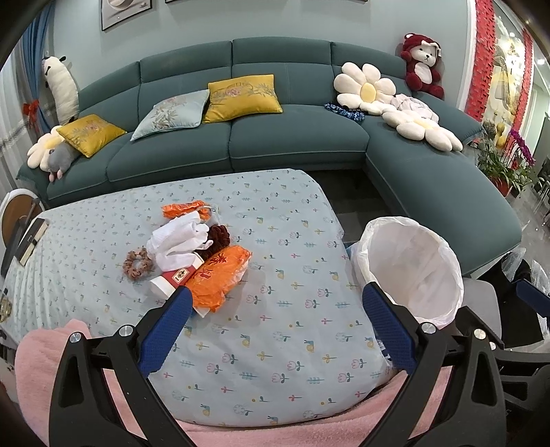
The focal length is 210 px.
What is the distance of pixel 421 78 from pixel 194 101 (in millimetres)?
1746

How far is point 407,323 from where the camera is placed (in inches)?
2.80

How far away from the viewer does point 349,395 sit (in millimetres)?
217

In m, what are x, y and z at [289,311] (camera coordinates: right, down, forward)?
(0.023, 0.140, 0.319)

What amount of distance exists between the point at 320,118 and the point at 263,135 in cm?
33.2

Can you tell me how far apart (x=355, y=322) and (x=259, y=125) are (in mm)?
915

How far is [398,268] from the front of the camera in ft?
1.599

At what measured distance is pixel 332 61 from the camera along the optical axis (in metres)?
1.175

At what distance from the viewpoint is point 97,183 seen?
2.770ft

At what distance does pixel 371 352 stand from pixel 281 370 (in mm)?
142

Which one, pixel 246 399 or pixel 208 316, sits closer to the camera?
pixel 246 399

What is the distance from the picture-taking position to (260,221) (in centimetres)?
45.5

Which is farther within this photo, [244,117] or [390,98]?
[390,98]

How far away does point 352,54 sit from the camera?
1.115 m

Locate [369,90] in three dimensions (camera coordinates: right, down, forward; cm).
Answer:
(65.5, -93.2, 117.3)

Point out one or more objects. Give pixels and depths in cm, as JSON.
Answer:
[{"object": "bench", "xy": [282, 330], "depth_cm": 29.7}]

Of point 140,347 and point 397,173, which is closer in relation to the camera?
point 140,347

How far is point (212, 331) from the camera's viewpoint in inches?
11.54
